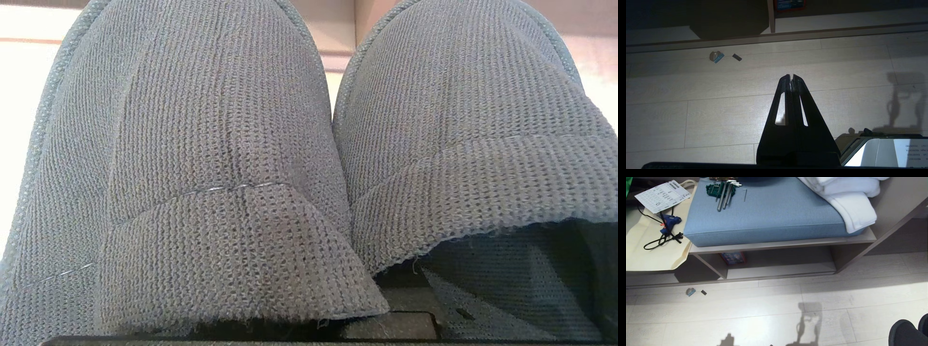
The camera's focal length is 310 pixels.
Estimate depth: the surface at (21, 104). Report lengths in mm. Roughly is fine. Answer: Roughly 665 mm from the viewpoint.
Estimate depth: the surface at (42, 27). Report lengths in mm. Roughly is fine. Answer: Roughly 632 mm from the viewpoint.
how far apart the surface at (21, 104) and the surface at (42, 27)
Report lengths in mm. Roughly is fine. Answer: I get 169 mm.
